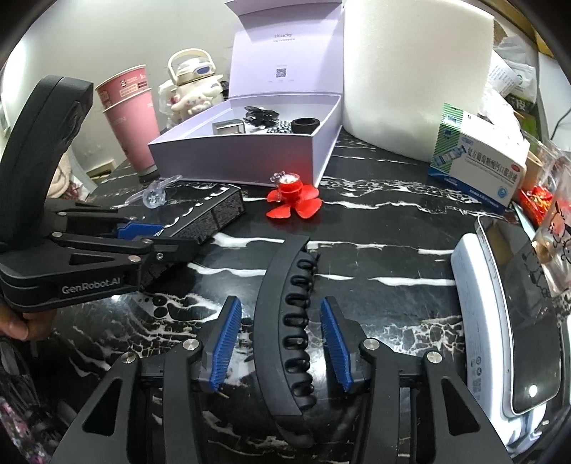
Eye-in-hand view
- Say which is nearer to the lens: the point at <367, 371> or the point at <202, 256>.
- the point at <367, 371>
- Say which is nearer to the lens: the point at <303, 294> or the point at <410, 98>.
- the point at <303, 294>
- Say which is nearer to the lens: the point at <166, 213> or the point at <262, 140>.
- the point at <262, 140>
